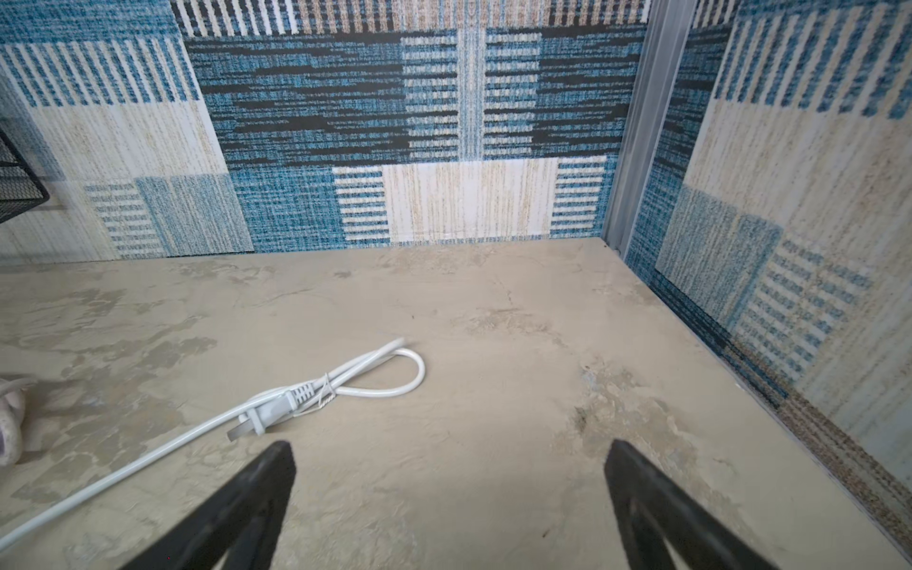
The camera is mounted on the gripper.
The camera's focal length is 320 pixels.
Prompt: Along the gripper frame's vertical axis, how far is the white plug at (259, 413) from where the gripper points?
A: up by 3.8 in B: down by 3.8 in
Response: B

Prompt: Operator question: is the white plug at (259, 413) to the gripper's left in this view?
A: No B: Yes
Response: B

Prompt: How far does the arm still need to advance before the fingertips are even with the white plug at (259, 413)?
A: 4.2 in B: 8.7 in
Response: A

